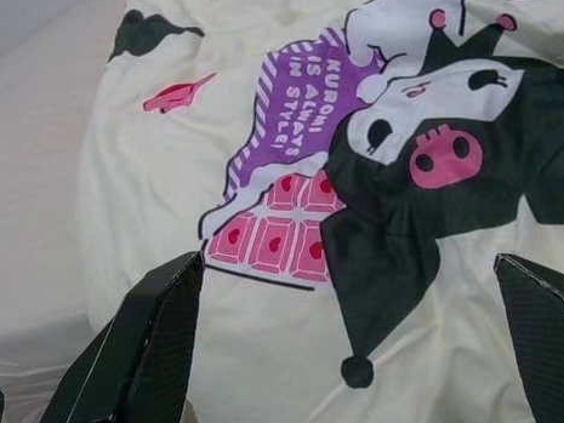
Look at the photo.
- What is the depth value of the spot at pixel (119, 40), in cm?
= 60.3
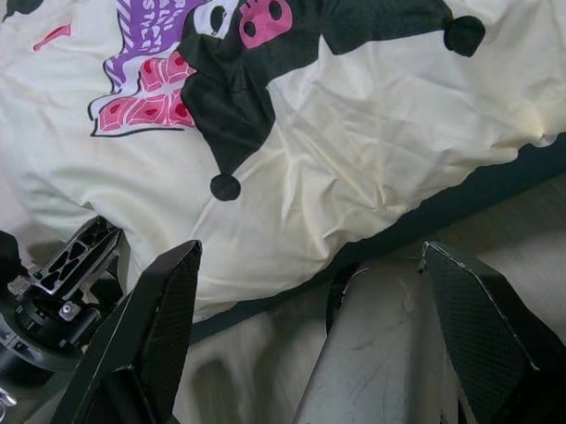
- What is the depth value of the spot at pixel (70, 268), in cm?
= 26.9
